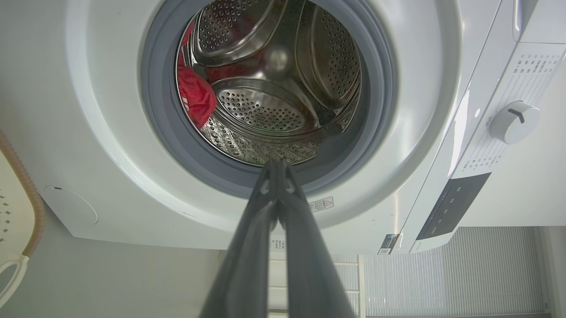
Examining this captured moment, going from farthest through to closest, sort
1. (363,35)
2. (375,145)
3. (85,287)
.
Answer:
(85,287)
(375,145)
(363,35)

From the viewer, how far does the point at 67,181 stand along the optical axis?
37.7 centimetres

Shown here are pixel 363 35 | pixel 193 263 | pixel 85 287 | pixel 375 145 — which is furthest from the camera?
pixel 193 263

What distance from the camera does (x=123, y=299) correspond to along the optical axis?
2.158 feet

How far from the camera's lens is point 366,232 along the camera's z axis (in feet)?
1.341

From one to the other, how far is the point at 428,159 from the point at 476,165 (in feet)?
0.301

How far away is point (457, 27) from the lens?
22.8cm

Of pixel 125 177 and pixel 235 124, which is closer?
pixel 125 177

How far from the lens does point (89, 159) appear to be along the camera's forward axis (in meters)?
0.345

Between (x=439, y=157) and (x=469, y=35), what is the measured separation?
6.43 inches

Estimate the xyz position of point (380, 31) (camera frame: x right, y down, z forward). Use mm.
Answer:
(114, -142, 247)

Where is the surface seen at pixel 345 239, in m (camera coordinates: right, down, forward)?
(0.125, 0.167, 0.421)

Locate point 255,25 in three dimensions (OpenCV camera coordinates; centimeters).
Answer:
(-6.7, -34.2, 57.6)

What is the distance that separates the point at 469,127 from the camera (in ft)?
0.958

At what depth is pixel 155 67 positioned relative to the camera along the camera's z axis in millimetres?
284

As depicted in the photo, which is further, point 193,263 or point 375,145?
point 193,263

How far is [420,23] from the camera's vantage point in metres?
0.240

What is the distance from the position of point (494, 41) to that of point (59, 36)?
0.506 metres

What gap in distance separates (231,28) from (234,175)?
0.424 metres

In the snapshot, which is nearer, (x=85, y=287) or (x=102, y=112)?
(x=102, y=112)

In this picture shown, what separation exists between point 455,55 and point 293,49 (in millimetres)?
430

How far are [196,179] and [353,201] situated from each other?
280mm

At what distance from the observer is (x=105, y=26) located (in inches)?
10.09
